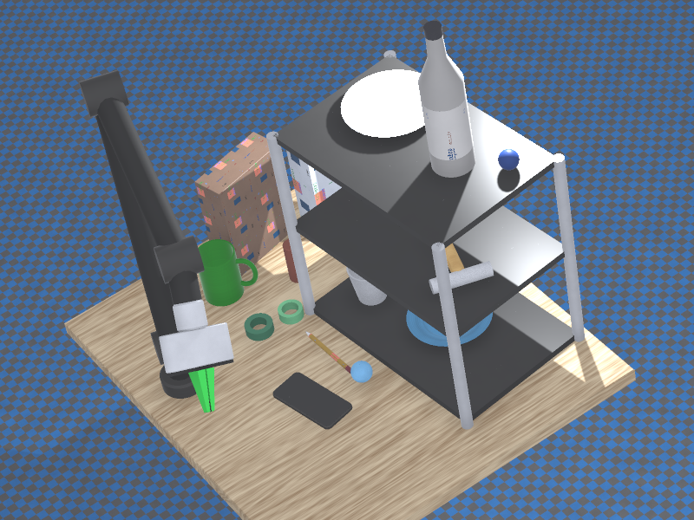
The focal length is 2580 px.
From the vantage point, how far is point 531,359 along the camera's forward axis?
463.3cm

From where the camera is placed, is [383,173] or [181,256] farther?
[383,173]

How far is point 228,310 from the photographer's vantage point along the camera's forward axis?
4850mm

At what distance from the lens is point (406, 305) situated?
447.8 centimetres

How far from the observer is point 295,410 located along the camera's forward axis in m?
4.64

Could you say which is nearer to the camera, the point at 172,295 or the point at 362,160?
the point at 172,295

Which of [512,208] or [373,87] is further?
[512,208]

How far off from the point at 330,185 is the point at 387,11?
6.823ft

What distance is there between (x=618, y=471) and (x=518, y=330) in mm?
1053

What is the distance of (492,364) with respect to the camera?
4.64 meters

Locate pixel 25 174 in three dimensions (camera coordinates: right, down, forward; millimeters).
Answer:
(-825, -219, 6627)

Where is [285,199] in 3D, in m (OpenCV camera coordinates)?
(-0.109, -0.107, 4.603)

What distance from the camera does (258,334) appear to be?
4771 millimetres

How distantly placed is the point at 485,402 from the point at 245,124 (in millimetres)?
2213

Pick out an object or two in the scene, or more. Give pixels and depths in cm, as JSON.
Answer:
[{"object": "mug", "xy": [223, 273], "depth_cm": 480.3}, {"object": "ball", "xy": [508, 159], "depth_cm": 433.5}]

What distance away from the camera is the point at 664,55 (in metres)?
6.60

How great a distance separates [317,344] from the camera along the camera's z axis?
474.8 cm

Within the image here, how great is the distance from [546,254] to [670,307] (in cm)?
152.1
